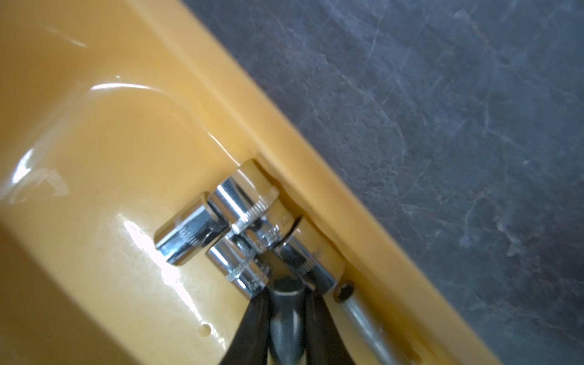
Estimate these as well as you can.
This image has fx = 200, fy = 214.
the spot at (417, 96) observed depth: 9.7 centimeters.
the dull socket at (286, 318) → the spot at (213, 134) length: 7.5 centimeters.
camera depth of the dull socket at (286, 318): 7.5 centimeters.
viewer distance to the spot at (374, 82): 9.6 centimeters.
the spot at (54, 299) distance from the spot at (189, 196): 7.8 centimeters.
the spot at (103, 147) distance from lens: 9.0 centimeters.
